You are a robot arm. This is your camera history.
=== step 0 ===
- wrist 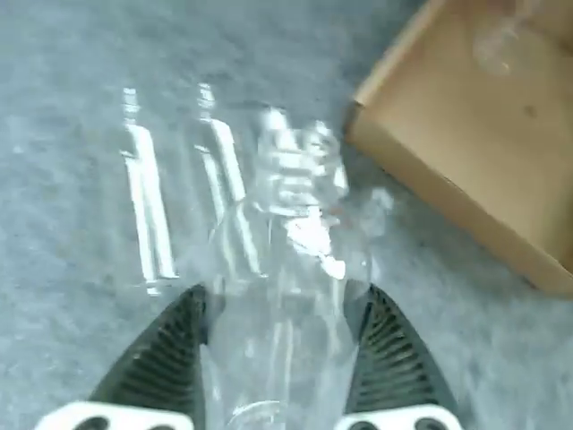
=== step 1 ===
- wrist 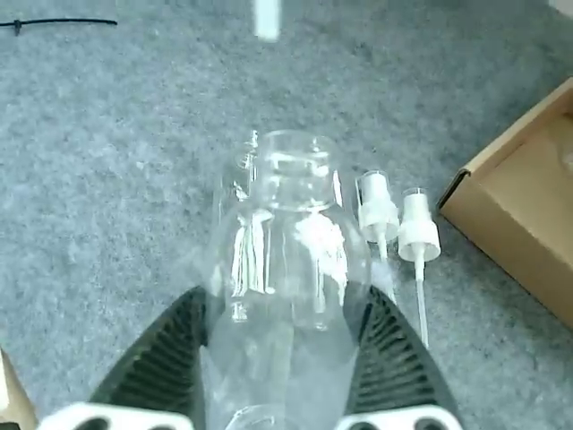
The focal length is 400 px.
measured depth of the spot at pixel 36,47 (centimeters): 30.7
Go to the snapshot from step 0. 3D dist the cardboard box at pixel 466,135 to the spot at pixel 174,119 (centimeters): 17.9
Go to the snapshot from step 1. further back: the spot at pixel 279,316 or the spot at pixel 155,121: spot at pixel 155,121
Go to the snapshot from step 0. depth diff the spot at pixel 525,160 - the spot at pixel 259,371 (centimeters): 12.1
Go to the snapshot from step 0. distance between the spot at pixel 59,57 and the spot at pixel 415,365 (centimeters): 27.0
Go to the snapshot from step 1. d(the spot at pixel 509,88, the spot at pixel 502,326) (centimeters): 19.5
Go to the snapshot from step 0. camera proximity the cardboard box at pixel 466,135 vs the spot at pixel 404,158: spot at pixel 404,158
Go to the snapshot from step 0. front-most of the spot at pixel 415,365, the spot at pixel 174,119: spot at pixel 415,365
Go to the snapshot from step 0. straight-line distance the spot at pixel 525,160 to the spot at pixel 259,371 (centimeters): 21.0
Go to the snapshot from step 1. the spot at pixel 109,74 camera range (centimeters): 29.7
